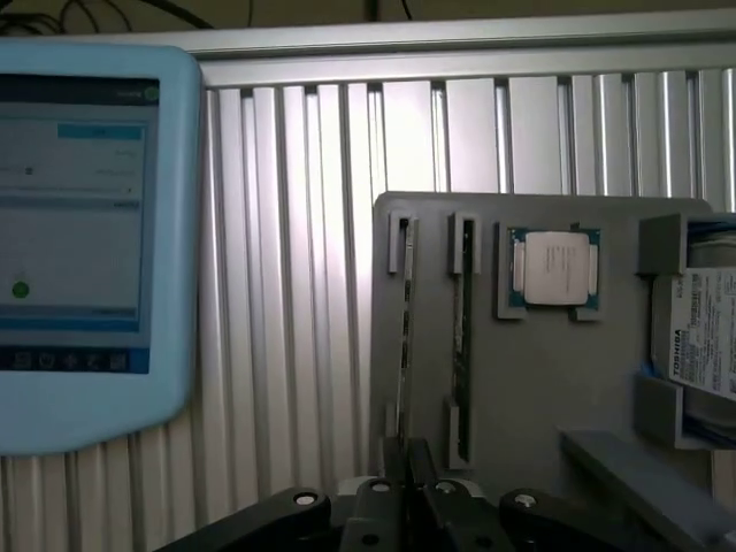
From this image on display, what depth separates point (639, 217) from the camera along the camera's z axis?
27.2 centimetres

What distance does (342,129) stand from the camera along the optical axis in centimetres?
28.4

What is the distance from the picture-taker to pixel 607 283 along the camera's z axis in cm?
26.6

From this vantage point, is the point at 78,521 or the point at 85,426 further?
the point at 78,521

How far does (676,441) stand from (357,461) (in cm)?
17.8

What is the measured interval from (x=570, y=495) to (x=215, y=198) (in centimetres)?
28.5

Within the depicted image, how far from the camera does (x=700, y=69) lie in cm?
28.1

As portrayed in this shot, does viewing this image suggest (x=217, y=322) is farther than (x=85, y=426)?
Yes

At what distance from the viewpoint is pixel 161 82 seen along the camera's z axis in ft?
0.825

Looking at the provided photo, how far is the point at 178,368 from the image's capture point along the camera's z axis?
0.248 metres

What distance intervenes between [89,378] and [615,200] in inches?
12.60

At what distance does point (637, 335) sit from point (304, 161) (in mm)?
230

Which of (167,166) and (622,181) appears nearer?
(167,166)

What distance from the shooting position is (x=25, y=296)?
25.0 cm

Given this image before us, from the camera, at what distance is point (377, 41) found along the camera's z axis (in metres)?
0.280

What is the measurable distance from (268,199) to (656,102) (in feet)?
0.823

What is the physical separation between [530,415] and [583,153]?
6.51 inches

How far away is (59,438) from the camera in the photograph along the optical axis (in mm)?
242

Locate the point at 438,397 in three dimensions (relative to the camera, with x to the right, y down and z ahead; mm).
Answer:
(43, 70, 271)

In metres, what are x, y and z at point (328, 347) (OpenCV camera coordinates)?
(-0.024, 0.042, 0.284)

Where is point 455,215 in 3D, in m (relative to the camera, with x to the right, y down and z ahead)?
(0.049, -0.037, 0.252)
